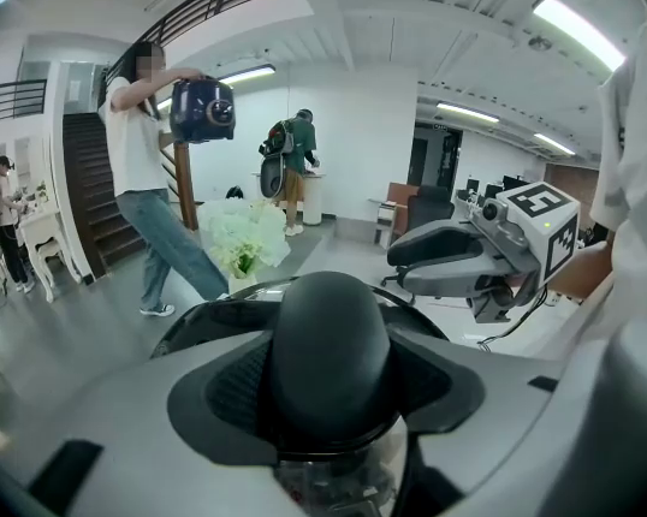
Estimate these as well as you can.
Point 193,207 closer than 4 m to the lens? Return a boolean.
True
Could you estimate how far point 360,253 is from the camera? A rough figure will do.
Around 2.4 m.
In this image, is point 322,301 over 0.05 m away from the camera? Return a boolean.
True
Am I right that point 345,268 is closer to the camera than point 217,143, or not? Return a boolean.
True
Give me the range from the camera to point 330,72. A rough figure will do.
Around 2.0 m.
